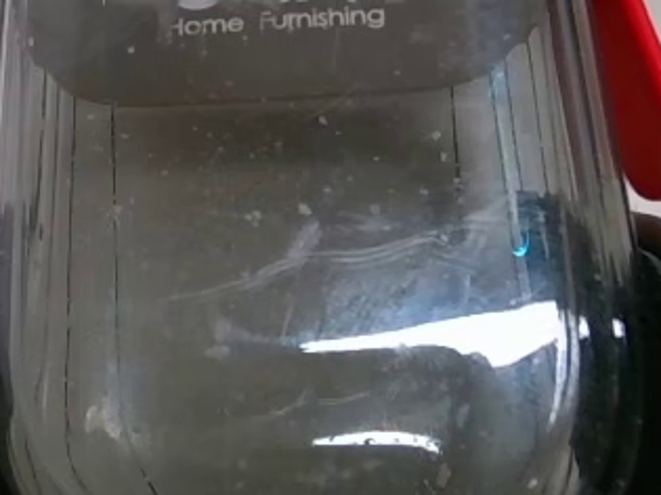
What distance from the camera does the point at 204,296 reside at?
3.10 inches

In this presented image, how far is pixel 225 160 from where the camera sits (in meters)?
0.08

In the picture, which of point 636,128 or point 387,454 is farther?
point 636,128

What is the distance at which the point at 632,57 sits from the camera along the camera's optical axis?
0.314ft

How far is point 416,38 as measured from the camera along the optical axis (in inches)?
3.29

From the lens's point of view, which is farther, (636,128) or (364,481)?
(636,128)

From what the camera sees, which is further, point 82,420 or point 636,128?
point 636,128

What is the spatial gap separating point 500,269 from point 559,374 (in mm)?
10

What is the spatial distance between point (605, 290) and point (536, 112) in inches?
0.72

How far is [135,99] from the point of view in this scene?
0.271 feet

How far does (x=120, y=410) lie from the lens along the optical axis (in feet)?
0.24

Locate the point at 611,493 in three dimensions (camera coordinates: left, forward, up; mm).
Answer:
(-25, 80, -22)

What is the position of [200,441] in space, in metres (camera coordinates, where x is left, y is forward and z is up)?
(0.012, 0.075, -0.018)

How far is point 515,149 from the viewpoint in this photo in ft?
0.27

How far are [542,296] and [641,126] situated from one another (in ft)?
0.10

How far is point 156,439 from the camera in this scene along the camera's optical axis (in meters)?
0.07

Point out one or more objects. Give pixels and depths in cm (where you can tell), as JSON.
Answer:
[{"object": "red clasp", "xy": [638, 76], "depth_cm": 9.5}, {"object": "clear soap case lid", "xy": [294, 288]}]

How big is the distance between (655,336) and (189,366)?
44 millimetres
